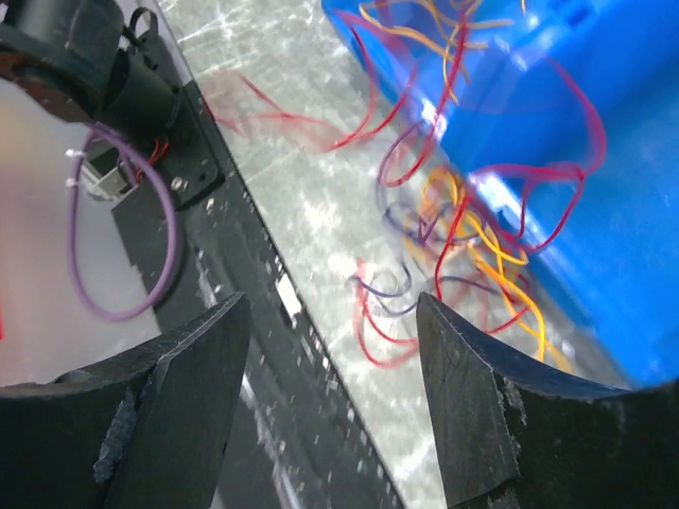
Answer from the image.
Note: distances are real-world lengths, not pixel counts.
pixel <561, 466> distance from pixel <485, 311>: 8.6 inches
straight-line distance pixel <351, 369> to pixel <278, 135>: 7.8 inches
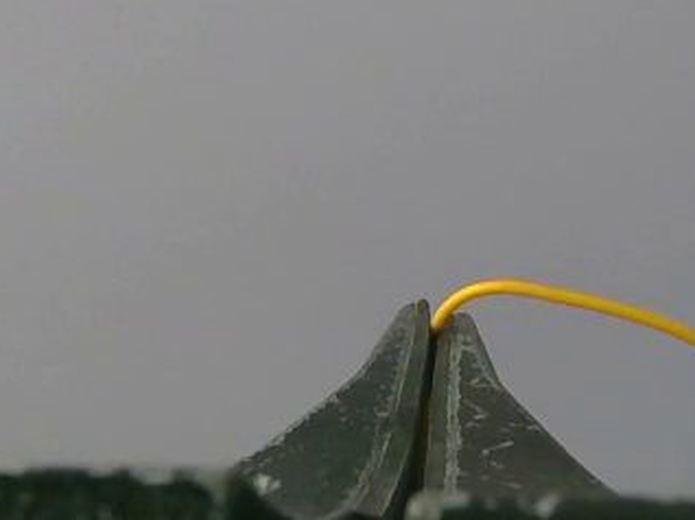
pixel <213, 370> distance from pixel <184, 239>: 3.9 inches
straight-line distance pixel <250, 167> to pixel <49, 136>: 5.2 inches
